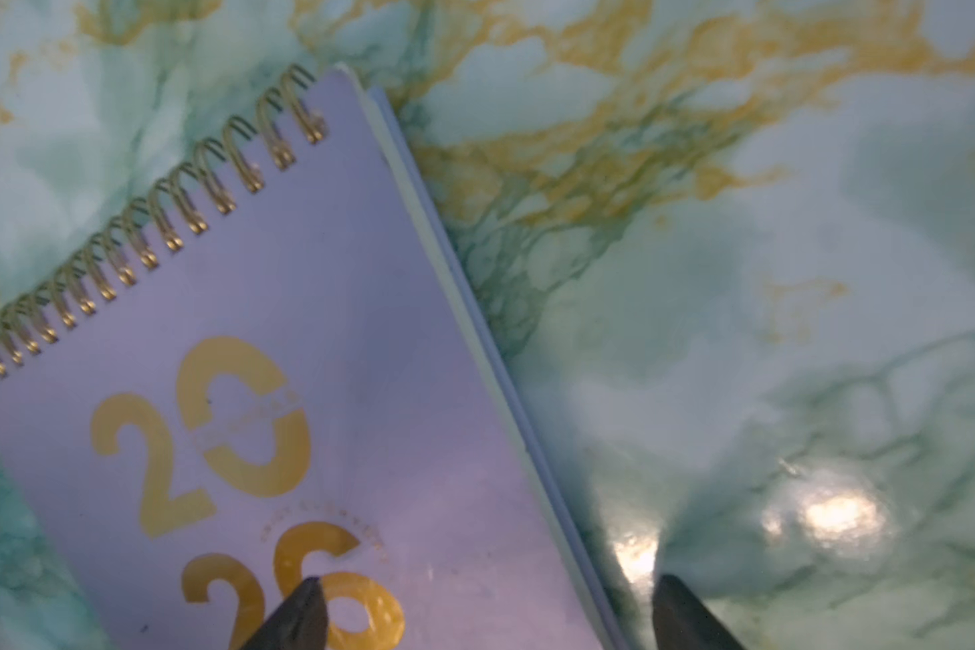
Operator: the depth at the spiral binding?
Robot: Around 125 mm.
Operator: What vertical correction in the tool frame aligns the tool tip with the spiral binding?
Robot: Up by 38 mm.
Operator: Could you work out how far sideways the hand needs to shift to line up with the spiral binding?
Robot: Left by 128 mm.
